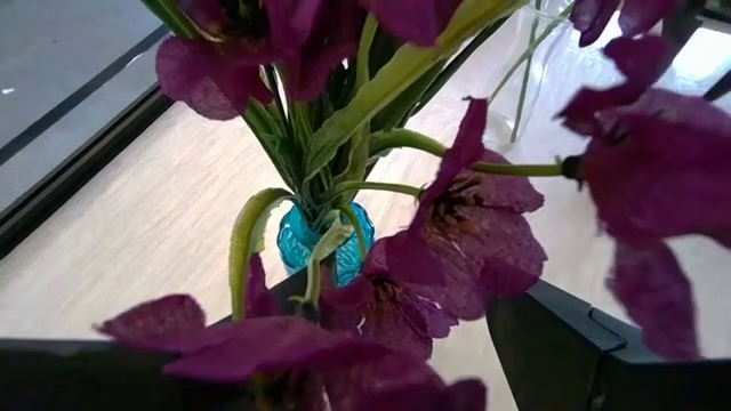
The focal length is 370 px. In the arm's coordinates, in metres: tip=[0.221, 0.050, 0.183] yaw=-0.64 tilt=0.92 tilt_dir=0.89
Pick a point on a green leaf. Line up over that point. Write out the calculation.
Green leaf: pixel (412, 62)
Going straight down, the gripper lands at: (368, 376)
Gap right in the picture ~ -0.005 m (as if seen from straight overhead; perspective puts the point's pixel right of the landing spot)
Gap up in the picture ~ 0.024 m
Picture right, in the arm's axes = (cos(yaw), sin(yaw)) = (cos(-0.64), sin(-0.64)) = (0.802, -0.597)
Picture up, in the arm's axes = (-sin(yaw), cos(yaw)) = (0.597, 0.802)
Move = gap right * picture right + gap up * picture up = -0.005 * (0.802, -0.597) + 0.024 * (0.597, 0.802) = (0.010, 0.022) m
Goal = tip + move = (0.221, 0.050) + (0.010, 0.022) = (0.231, 0.072) m
Length of the move = sqrt(0.010**2 + 0.022**2) = 0.024 m
Lined up already (within 0.02 m)? 0.024 >= 0.02, so no
